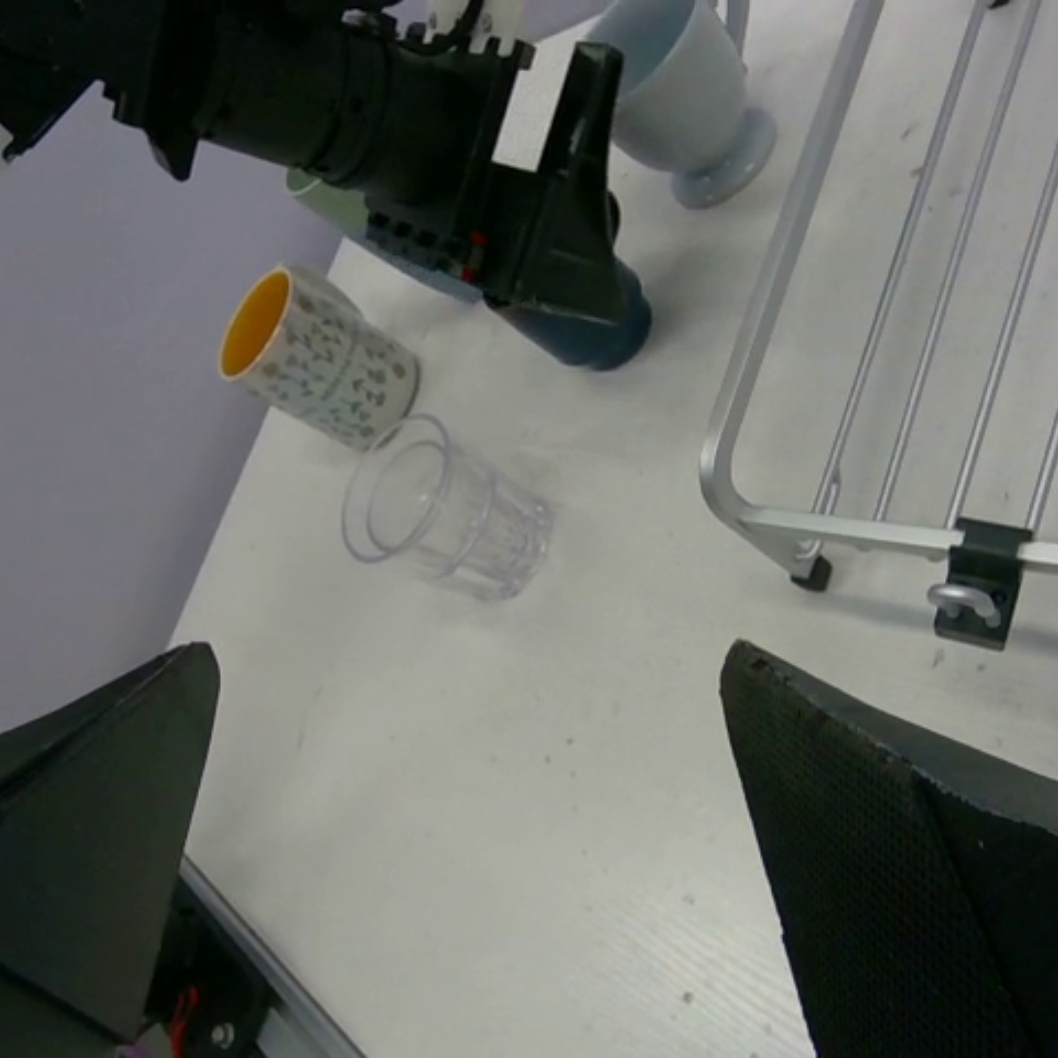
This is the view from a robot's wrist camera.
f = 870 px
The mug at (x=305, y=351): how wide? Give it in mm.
Roughly 89 millimetres
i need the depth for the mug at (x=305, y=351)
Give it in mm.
Roughly 576 millimetres
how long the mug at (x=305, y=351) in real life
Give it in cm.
Roughly 13.9 centimetres
